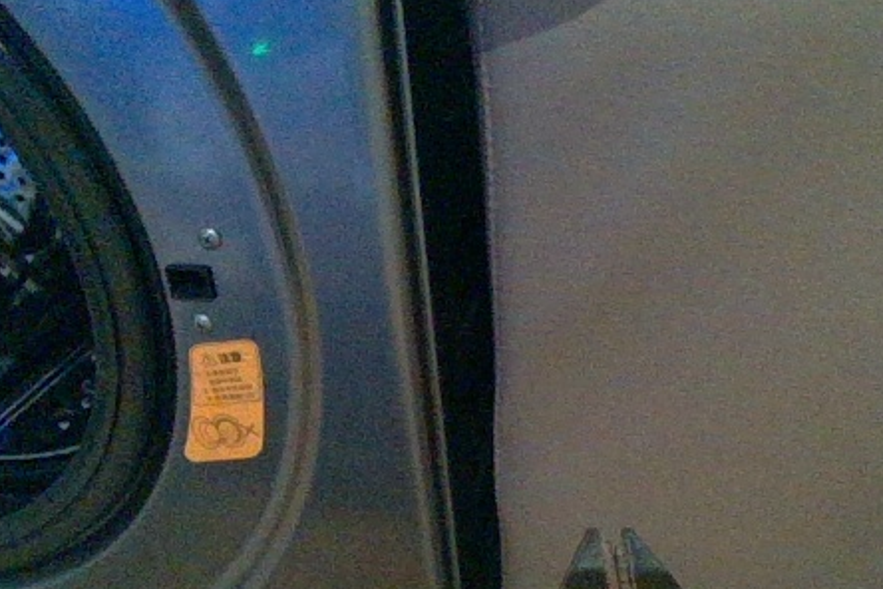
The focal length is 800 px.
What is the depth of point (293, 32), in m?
0.264
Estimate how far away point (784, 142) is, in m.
0.286
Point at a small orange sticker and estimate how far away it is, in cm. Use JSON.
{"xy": [227, 373], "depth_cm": 33.9}
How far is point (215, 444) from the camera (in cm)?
35.9
